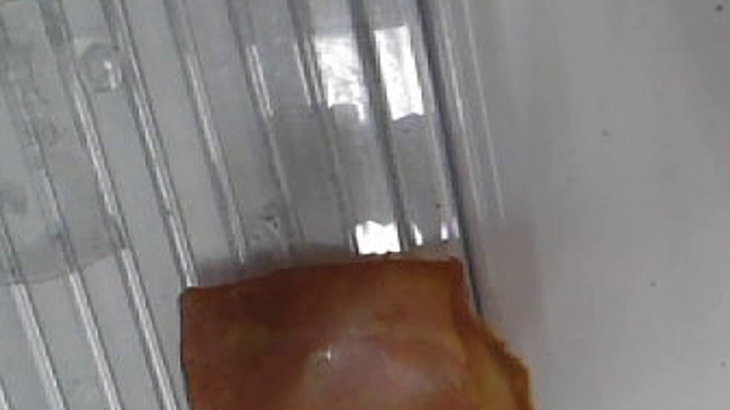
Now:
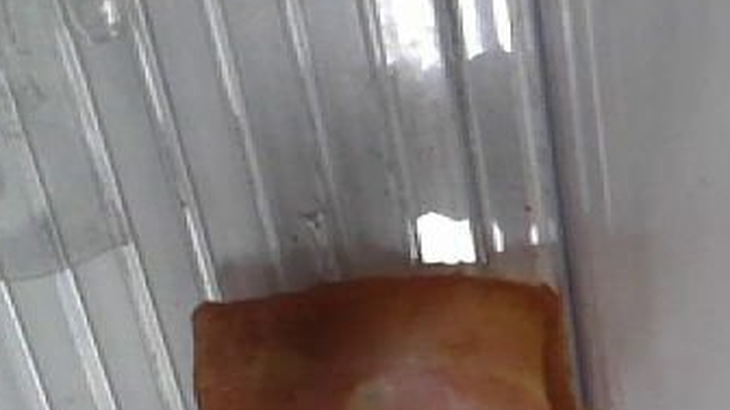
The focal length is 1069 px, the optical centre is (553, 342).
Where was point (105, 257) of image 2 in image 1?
[106, 260]
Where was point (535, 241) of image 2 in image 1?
[445, 236]
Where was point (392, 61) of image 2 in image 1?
[329, 97]
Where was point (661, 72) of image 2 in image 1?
[532, 98]
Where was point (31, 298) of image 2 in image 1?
[46, 297]
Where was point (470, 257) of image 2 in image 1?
[395, 247]
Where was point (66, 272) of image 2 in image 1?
[74, 274]
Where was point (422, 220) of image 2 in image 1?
[357, 226]
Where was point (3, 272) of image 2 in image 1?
[23, 276]
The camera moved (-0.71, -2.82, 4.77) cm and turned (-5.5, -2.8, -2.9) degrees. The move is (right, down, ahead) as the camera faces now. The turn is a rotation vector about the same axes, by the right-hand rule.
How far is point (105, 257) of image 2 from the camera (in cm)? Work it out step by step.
Match in image 1: (106, 260)
Lens distortion: small
Without the rotation = (106, 260) rotated by (5.5, 2.8, 2.9) degrees = (168, 137)
Shift in y = 137 - 257 = -120 px
Pixels from centre = 137 - 342 = -205 px
Depth = (focal length · move down - pixels from centre · move ahead) / shift = (1069 · (-2.82) - (-205) · 4.77) / (-120) = (-3014.58 - (-977.85)) / (-120) = -2036.73 / (-120) = 17.0 cm
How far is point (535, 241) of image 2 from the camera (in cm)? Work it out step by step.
Match in image 1: (445, 236)
Lens distortion: small
Without the rotation = (445, 236) rotated by (5.5, 2.8, 2.9) degrees = (505, 128)
Shift in y = 128 - 241 = -113 px
Pixels from centre = 128 - 342 = -214 px
Depth = (focal length · move down - pixels from centre · move ahead) / shift = (1069 · (-2.82) - (-214) · 4.77) / (-113) = (-3014.58 - (-1020.78)) / (-113) = -1993.8 / (-113) = 17.6 cm
